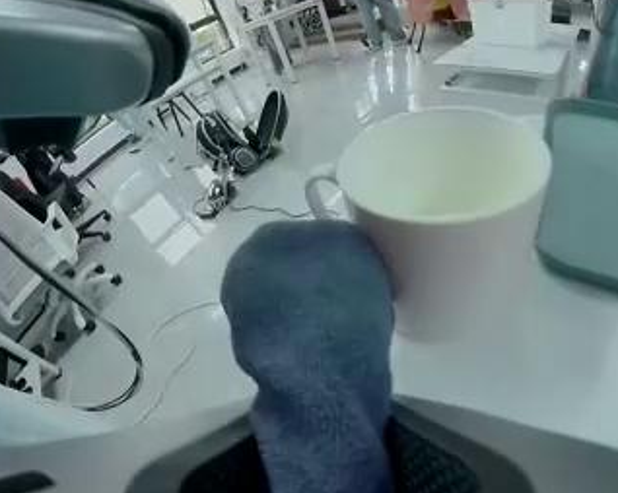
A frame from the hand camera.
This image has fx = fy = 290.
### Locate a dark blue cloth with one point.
(311, 396)

